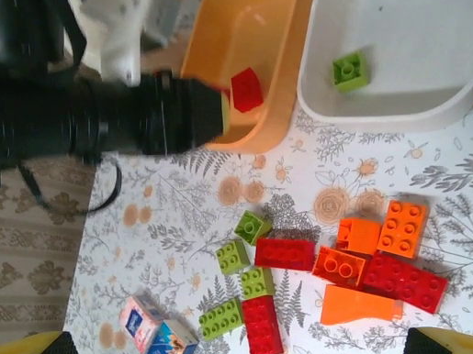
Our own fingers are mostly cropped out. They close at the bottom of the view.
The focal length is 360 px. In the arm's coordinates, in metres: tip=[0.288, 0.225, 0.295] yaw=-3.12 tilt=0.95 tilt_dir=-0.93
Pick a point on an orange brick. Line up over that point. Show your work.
Orange brick: at (402, 230)
Where the gripper would land: (444, 320)
Offset right in the image ≈ -0.018 m
Offset up in the image ≈ 0.077 m
Image right, in the arm's axes = (cos(yaw), sin(yaw)) = (cos(-3.12), sin(-3.12)) = (-1.000, -0.022)
Image up, in the arm's axes = (-sin(yaw), cos(yaw)) = (0.022, -1.000)
Move = offset right × image right + offset up × image up = -0.018 × (-1.000, -0.022) + 0.077 × (0.022, -1.000) = (0.020, -0.077) m
New position = tip + move = (0.288, 0.225) + (0.020, -0.077) = (0.308, 0.148) m
Distance to move = √(0.020² + (-0.077)²) = 0.080 m
Lined up already (within 0.02 m)? 0.080 ≥ 0.02, so no
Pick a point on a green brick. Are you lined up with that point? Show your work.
Green brick: at (225, 317)
Where the gripper would land: (444, 320)
Offset right in the image ≈ -0.234 m
Offset up in the image ≈ 0.004 m
Image right, in the arm's axes = (cos(yaw), sin(yaw)) = (cos(-3.12), sin(-3.12)) = (-1.000, -0.022)
Image up, in the arm's axes = (-sin(yaw), cos(yaw)) = (0.022, -1.000)
Move = offset right × image right + offset up × image up = -0.234 × (-1.000, -0.022) + 0.004 × (0.022, -1.000) = (0.234, 0.001) m
New position = tip + move = (0.288, 0.225) + (0.234, 0.001) = (0.522, 0.226) m
Distance to move = √(0.234² + 0.001²) = 0.234 m
Lined up (within 0.02 m)? 0.234 ≥ 0.02, so no
